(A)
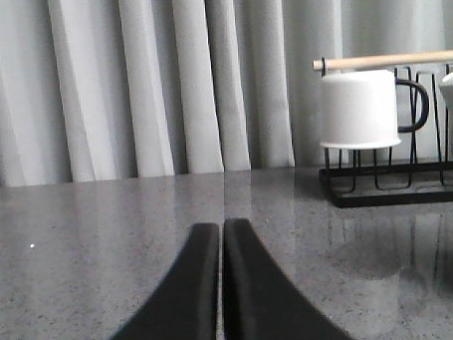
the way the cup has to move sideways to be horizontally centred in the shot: left.
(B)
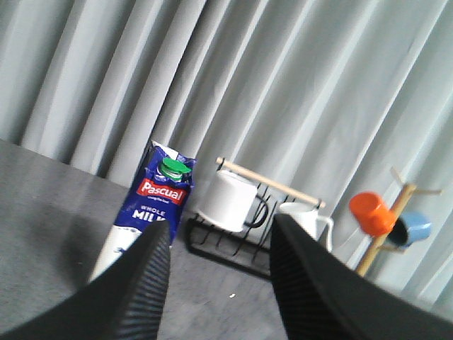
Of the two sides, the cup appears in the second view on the right.
